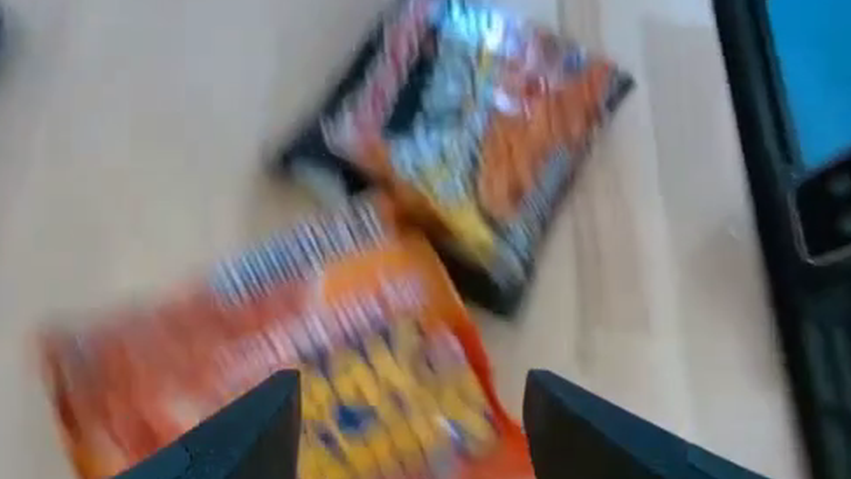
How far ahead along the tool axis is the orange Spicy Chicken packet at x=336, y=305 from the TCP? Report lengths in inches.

It's 2.8 inches.

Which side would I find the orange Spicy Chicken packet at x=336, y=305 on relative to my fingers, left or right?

Left, no doubt.

